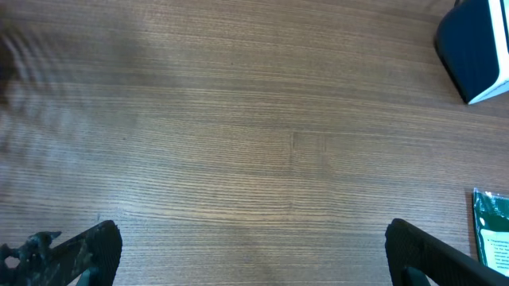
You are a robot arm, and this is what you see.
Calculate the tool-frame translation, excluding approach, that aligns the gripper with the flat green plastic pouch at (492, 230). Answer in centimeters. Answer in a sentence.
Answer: In the gripper frame, pointing the fingers straight at the flat green plastic pouch at (492, 230) calls for a shift of 26.4 centimeters to the right and 13.9 centimeters down.
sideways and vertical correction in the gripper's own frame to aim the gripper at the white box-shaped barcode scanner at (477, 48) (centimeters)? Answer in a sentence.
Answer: The alignment correction needed for the white box-shaped barcode scanner at (477, 48) in the gripper's own frame is 25.0 centimeters to the right and 4.3 centimeters up.
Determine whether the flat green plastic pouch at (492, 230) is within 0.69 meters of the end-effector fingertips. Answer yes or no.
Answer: Yes.
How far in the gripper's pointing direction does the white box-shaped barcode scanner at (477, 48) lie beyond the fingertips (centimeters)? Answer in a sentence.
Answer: The along-axis distance from the fingertips to the white box-shaped barcode scanner at (477, 48) works out to 23.6 centimeters.
